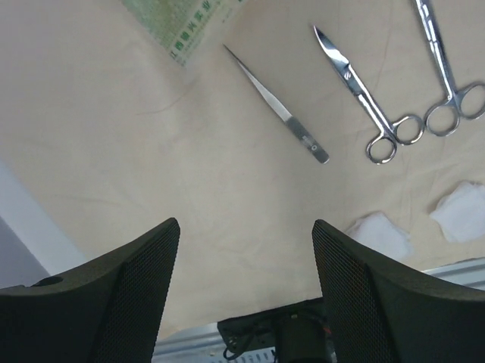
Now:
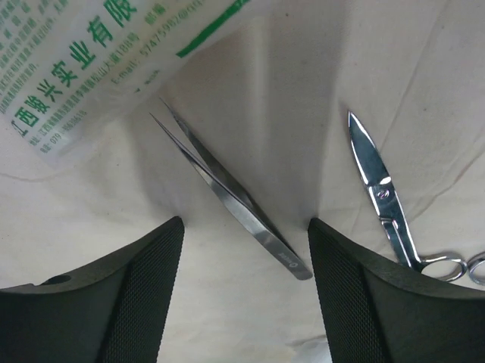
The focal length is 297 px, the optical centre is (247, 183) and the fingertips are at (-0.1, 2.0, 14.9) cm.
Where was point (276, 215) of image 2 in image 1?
[294, 105]
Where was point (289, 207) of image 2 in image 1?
[300, 98]
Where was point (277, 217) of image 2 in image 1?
[296, 107]
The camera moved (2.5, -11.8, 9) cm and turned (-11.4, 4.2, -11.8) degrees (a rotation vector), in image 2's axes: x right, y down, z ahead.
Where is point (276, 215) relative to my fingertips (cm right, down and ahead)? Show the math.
Match in image 1: (294, 105)
Lens distortion: small
With the camera's turn undone = (294, 105) rotated by (11.4, -4.2, 11.8) degrees = (297, 49)
Disparity in y = 49 - 215 = -166 px
Pixels from centre = 49 - 183 = -134 px
Depth = (focal length · move down - pixels from centre · move ahead) / disparity = (297 · (-11.8) - (-134) · 9) / (-166) = (-3504.6 - (-1206)) / (-166) = -2298.6 / (-166) = 13.8 cm
Right of the camera = (x - centre x) · depth / focal length = (276 - 247) · 13.8 / 297 = 1.3 cm
Down from the camera = (y - centre y) · depth / focal length = (215 - 183) · 13.8 / 297 = 1.5 cm
Offset = (right, down, depth) - fingertips = (1.3, 1.5, 13.8) - (-0.1, 2.0, 14.9) = (1.4, -0.5, -1.1) cm
Is that point where the fingertips would close? maybe
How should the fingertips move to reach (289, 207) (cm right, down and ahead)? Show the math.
Match in image 1: (300, 98)
Lens distortion: small
With the camera's turn undone = (300, 98) rotated by (11.4, -4.2, 11.8) degrees = (305, 43)
Disparity in y = 43 - 207 = -164 px
Pixels from centre = 43 - 183 = -140 px
Depth = (focal length · move down - pixels from centre · move ahead) / disparity = (297 · (-11.8) - (-140) · 9) / (-164) = (-3504.6 - (-1260)) / (-164) = -2244.6 / (-164) = 13.7 cm
Right of the camera = (x - centre x) · depth / focal length = (289 - 247) · 13.7 / 297 = 1.9 cm
Down from the camera = (y - centre y) · depth / focal length = (207 - 183) · 13.7 / 297 = 1.1 cm
Offset = (right, down, depth) - fingertips = (1.9, 1.1, 13.7) - (-0.1, 2.0, 14.9) = (2.0, -0.9, -1.2) cm
Is that point where the fingertips would close? maybe
